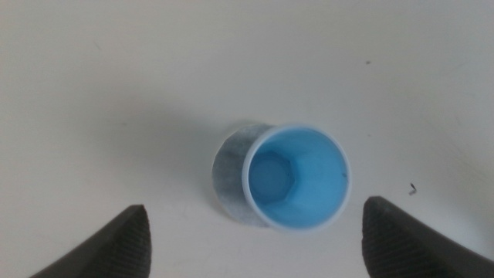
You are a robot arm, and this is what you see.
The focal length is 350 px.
* **the cup at (297, 177) left-right relation to gripper:** Right.
* **sensor-to-cup at (297, 177) distance:** 28.4 cm.
